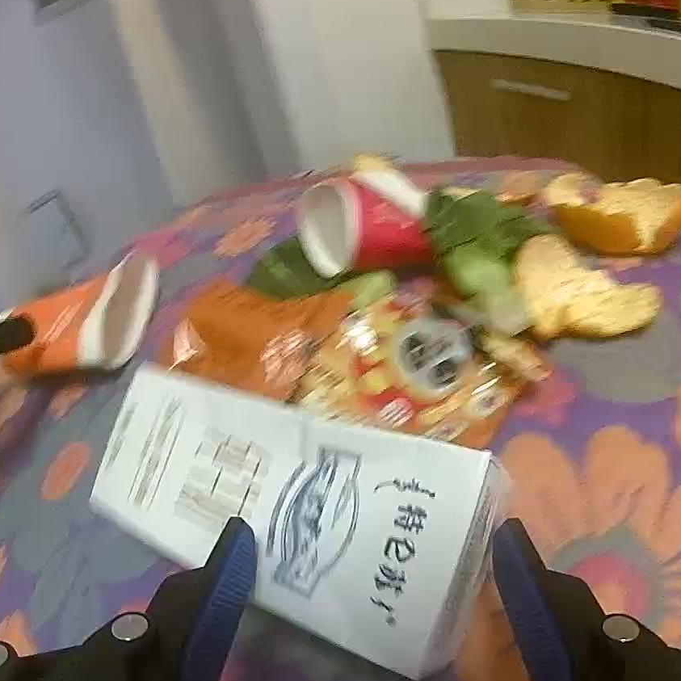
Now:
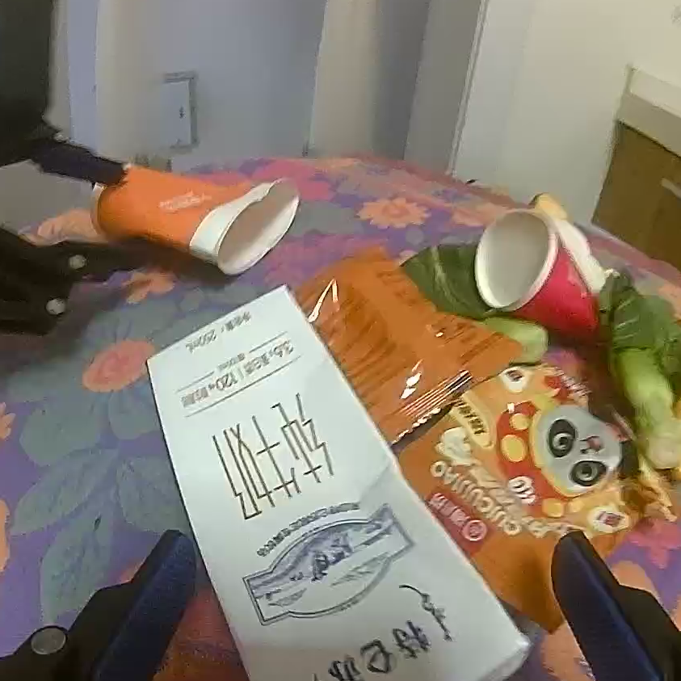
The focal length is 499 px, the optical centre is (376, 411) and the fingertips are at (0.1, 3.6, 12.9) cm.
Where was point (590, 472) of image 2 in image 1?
[452, 369]
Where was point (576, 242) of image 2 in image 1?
[390, 183]
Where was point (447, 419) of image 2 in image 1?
[303, 387]
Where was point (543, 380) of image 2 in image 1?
[381, 310]
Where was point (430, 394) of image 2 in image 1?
[286, 370]
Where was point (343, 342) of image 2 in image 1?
[211, 363]
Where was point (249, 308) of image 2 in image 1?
[137, 379]
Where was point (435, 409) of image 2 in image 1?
[294, 381]
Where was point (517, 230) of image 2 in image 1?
[325, 201]
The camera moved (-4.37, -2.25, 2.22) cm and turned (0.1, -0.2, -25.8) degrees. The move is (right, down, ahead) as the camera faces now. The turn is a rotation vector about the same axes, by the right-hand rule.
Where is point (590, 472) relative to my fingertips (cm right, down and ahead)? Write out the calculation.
Same point in image 1: (452, 369)
Lens distortion: too large to triangulate
Depth ≈ 16.2 cm
Right of the camera ≈ 7.5 cm
Down from the camera ≈ 2.1 cm
Offset = (right, down, depth) - fingertips = (7.5, 2.1, 16.2) - (0.1, 3.6, 12.9) = (7.4, -1.5, 3.3) cm
Between the fingers? no
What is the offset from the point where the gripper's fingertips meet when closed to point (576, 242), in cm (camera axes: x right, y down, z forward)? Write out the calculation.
Same point in image 1: (390, 183)
Lens distortion: too large to triangulate
Depth ≈ 25.4 cm
Right of the camera ≈ 11.3 cm
Down from the camera ≈ -9.5 cm
Offset = (right, down, depth) - fingertips = (11.3, -9.5, 25.4) - (0.1, 3.6, 12.9) = (11.2, -13.1, 12.5) cm
Between the fingers? no
